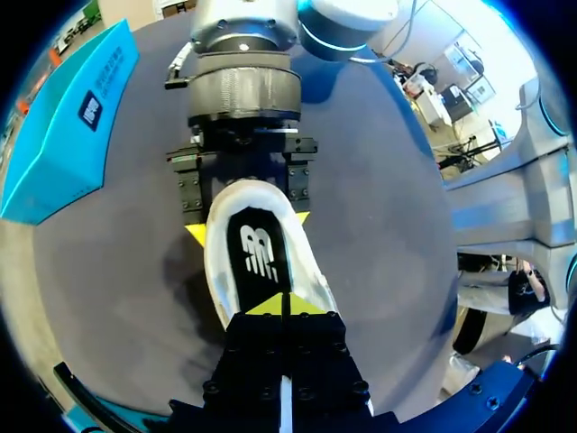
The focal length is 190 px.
From where the picture was taken, the black insole located at (255, 257) is about 182 mm away.
From the lens, the point at (188, 178) is about 149 mm away.
Of the point at (173, 123) and the point at (421, 144), the one in front from the camera's view is the point at (173, 123).
In this photo, of the point at (239, 350) and the point at (141, 221), the one closer to the camera is the point at (239, 350).
Measured from the camera, the point at (130, 191) is 195 mm away.
